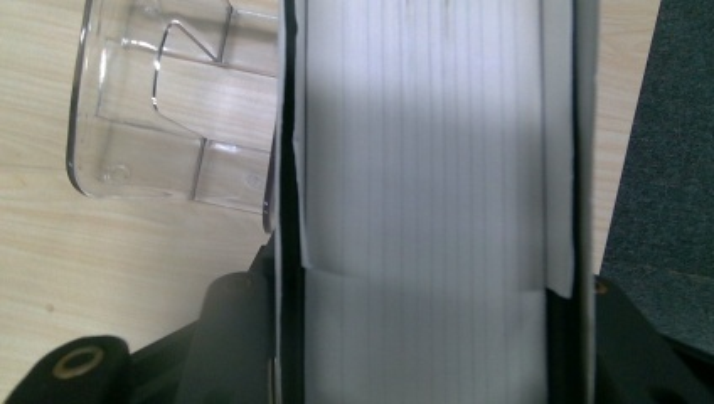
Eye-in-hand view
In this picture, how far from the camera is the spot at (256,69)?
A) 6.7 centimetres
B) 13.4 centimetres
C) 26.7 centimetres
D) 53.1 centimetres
C
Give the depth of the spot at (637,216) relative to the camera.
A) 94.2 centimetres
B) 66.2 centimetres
A
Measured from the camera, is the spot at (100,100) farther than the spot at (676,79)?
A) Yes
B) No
B
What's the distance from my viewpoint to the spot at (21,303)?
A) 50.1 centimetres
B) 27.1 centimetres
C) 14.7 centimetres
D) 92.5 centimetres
B
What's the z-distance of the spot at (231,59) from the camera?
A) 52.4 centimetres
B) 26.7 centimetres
B
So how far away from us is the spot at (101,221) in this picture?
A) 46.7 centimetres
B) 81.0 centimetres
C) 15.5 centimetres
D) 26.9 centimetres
D
